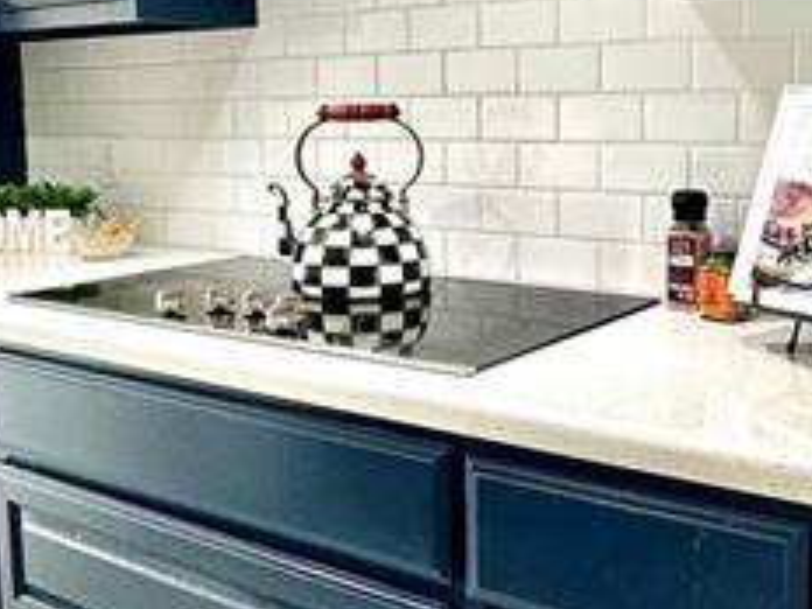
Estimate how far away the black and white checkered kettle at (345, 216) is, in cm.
173.8
